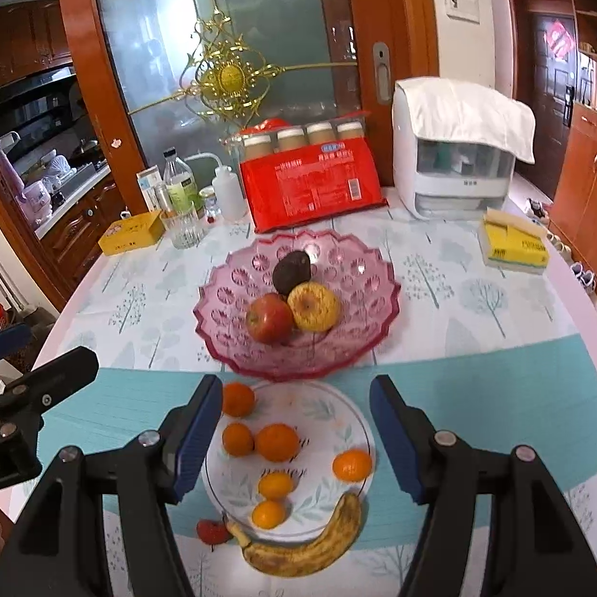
Question: 4 cm of clearance, enough for the red apple located at (268, 318)?
Answer: no

Question: Which is nearer to the camera, would you say: the spotted banana located at (309, 549) or the red apple located at (268, 318)?
Answer: spotted banana

Question: The white plate located at (323, 419) is how far from the yellow fruit located at (312, 305), in cm? Number only.
Answer: 14.5

Question: What's the depth of the white plate located at (323, 419) in this frame, in cm? Number only.
Answer: 32.8

Question: what depth is the small red fruit located at (212, 531) at
Answer in cm. Number only.
Answer: 22.4

